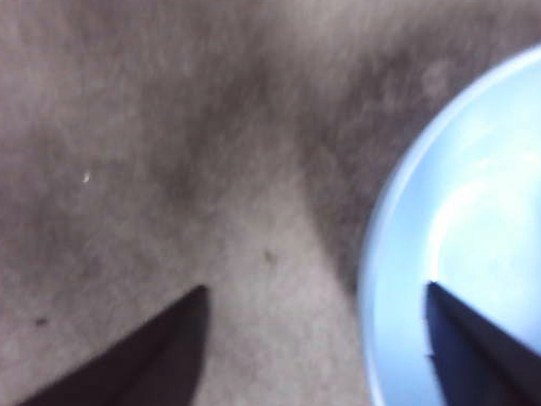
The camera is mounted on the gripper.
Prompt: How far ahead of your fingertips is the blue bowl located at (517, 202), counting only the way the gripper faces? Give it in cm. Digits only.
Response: 4.8

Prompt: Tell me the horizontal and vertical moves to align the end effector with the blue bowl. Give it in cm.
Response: right: 6.7 and up: 0.6

